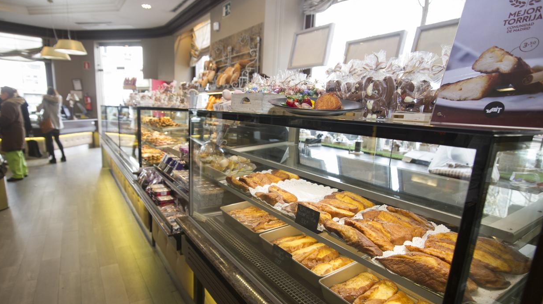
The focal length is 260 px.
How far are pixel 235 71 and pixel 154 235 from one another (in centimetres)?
251

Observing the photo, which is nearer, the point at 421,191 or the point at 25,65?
the point at 421,191

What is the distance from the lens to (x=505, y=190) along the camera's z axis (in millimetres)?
692

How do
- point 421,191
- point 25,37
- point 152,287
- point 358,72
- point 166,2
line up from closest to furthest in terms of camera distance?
point 421,191 → point 358,72 → point 152,287 → point 166,2 → point 25,37

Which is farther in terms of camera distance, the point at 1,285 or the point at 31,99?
the point at 31,99

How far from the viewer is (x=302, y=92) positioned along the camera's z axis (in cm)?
166

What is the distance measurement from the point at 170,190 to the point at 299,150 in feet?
5.85

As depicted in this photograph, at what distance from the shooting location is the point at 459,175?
3.39 ft

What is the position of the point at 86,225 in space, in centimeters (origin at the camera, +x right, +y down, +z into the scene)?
(-250, 100, 352)

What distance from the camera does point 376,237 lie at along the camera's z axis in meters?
1.12

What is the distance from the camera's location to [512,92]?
36.3 inches

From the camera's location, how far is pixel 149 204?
9.62ft

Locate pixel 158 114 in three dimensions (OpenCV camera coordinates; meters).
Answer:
(-1.81, -0.60, 4.19)

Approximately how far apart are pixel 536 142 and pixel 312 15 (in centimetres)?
340

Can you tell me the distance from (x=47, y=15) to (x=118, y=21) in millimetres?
1954

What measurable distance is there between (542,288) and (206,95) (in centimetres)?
460

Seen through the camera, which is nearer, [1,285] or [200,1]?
[1,285]

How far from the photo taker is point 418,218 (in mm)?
1248

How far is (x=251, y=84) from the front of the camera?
2.09 m

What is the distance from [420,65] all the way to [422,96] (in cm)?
15

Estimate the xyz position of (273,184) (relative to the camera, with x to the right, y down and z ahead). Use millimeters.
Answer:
(17, 232, 1853)

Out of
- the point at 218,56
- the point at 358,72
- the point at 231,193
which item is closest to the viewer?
the point at 358,72

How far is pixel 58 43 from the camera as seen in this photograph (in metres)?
5.99
